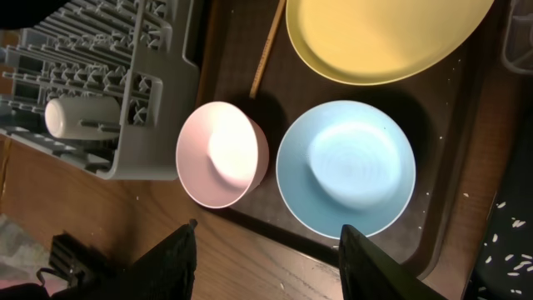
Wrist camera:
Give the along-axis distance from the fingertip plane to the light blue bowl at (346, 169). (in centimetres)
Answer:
16.8 cm
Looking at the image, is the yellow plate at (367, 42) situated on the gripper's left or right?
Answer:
right
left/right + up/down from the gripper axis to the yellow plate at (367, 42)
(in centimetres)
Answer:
10.2 cm right, 5.7 cm up
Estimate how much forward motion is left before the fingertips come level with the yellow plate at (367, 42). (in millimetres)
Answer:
218 mm
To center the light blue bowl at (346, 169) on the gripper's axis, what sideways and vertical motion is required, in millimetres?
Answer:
82 mm right, 61 mm down
